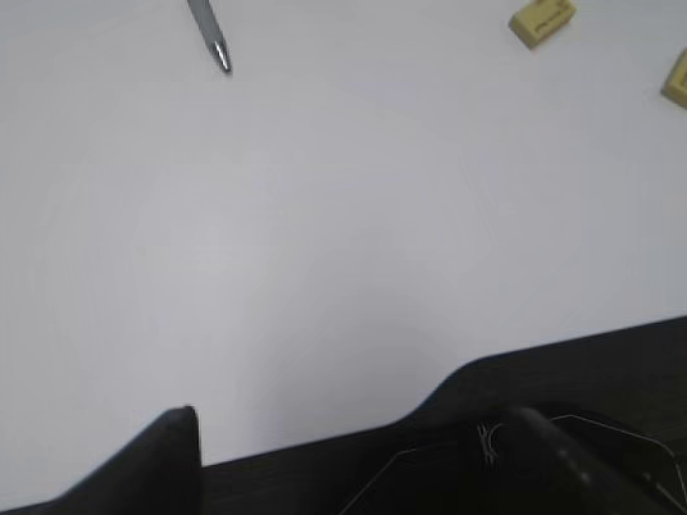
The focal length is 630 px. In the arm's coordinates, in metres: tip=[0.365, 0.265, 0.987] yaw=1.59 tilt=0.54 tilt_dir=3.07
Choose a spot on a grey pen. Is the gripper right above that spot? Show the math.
Grey pen: at (208, 33)
Where the gripper would land: (319, 421)
Offset right in the picture: about -0.065 m
Offset up in the picture: about 0.214 m
Picture right, in the arm's axes = (cos(yaw), sin(yaw)) = (cos(1.59), sin(1.59)) = (-0.019, 1.000)
Picture up, in the arm's axes = (-sin(yaw), cos(yaw)) = (-1.000, -0.019)
Move = offset right * picture right + offset up * picture up = -0.065 * (-0.019, 1.000) + 0.214 * (-1.000, -0.019) = (-0.213, -0.069) m
Goal = tip + move = (0.365, 0.265) + (-0.213, -0.069) = (0.152, 0.196) m
Length of the move = sqrt((-0.213)^2 + (-0.069)^2) = 0.224 m
Lined up (within 0.02 m)? 0.224 >= 0.02, so no
